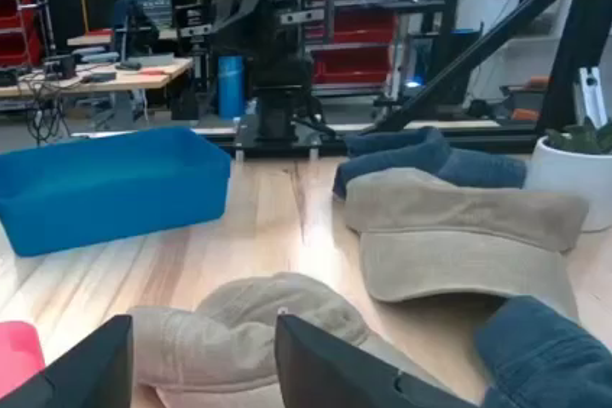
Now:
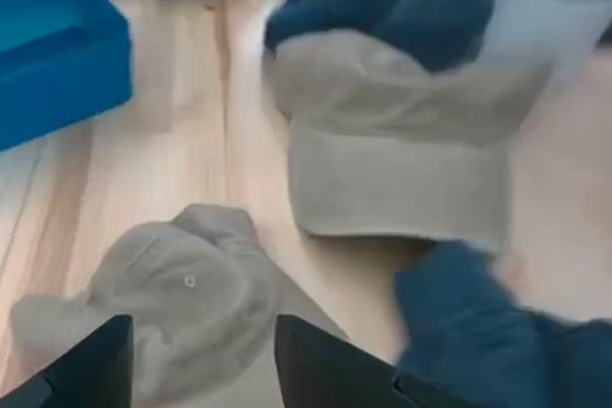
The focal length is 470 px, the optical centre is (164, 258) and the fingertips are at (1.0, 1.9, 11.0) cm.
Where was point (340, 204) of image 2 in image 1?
[408, 276]
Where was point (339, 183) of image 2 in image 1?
[406, 262]
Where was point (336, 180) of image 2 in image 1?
[403, 260]
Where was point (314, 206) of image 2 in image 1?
[385, 279]
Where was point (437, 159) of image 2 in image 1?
[495, 244]
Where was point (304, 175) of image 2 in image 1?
[375, 262]
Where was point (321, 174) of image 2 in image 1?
[390, 258]
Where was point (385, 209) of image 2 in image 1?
[454, 272]
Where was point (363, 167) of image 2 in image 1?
[430, 247]
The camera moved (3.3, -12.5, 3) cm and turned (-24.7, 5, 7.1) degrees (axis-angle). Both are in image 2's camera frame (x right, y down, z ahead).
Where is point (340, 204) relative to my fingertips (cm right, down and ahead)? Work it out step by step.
Same point in image 1: (408, 276)
Lens distortion: small
With the camera's turn undone = (408, 276) rotated by (24.7, -5, -7.1) degrees = (365, 37)
Disparity in y = 37 - 204 = -167 px
Pixels from centre = 37 - 258 = -221 px
Depth = (focal length * move down - pixels from centre * move ahead) / disparity = (470 * (-12.5) - (-221) * 3) / (-167) = (-5875 - (-663)) / (-167) = -5212 / (-167) = 31.2 cm
Right of the camera = (x - centre x) * depth / focal length = (340 - 164) * 31.2 / 470 = 11.7 cm
Down from the camera = (y - centre y) * depth / focal length = (204 - 258) * 31.2 / 470 = -3.6 cm
From the fingertips = (right, down, depth) - fingertips = (11.7, -3.6, 31.2) - (1.0, 1.9, 11.0) = (10.7, -5.5, 20.2) cm
Would closing now pinch that exact spot? no
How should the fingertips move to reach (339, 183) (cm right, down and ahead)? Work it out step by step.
Same point in image 1: (406, 262)
Lens distortion: small
With the camera's turn undone = (406, 262) rotated by (24.7, -5, -7.1) degrees = (364, 20)
Disparity in y = 20 - 183 = -163 px
Pixels from centre = 20 - 258 = -238 px
Depth = (focal length * move down - pixels from centre * move ahead) / disparity = (470 * (-12.5) - (-238) * 3) / (-163) = (-5875 - (-714)) / (-163) = -5161 / (-163) = 31.7 cm
Right of the camera = (x - centre x) * depth / focal length = (339 - 164) * 31.7 / 470 = 11.8 cm
Down from the camera = (y - centre y) * depth / focal length = (183 - 258) * 31.7 / 470 = -5.1 cm
From the fingertips = (right, down, depth) - fingertips = (11.8, -5.1, 31.7) - (1.0, 1.9, 11.0) = (10.8, -7.0, 20.7) cm
Would closing now pinch that exact spot? no
